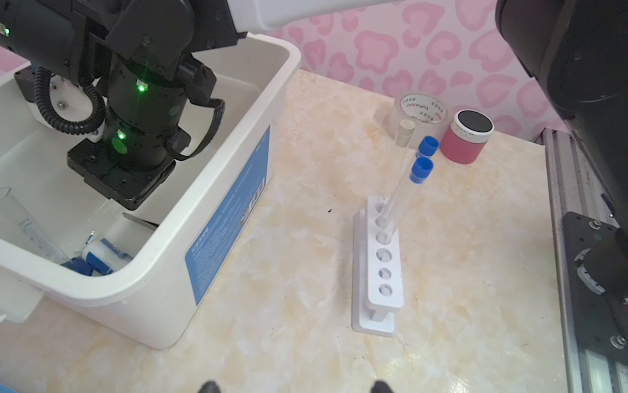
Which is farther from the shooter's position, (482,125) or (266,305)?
(482,125)

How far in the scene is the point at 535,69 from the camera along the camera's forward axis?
0.211m

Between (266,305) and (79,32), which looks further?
(266,305)

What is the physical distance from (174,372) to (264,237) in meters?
0.174

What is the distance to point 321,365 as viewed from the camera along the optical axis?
327mm

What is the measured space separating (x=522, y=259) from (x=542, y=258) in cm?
2.8

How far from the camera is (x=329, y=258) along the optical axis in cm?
41.0

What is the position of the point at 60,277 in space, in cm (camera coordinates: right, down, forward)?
(-14.5, 4.3, 17.3)

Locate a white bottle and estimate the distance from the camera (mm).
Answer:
(103,253), 334 mm

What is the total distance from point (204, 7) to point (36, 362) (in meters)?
0.343

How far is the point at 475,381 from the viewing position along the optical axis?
33.8cm

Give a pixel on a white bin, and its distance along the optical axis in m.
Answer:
(151,311), 0.239 m

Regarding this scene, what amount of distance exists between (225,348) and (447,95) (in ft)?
2.011

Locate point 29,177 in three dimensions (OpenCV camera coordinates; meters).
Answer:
(-0.292, -0.018, 0.312)

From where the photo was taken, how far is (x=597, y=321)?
390 millimetres

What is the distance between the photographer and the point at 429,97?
0.594 meters

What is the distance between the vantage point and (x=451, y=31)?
0.621 m

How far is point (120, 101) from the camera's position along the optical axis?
0.770 feet

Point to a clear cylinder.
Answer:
(25, 225)

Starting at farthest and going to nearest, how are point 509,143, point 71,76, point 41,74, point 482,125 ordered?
point 509,143, point 482,125, point 41,74, point 71,76
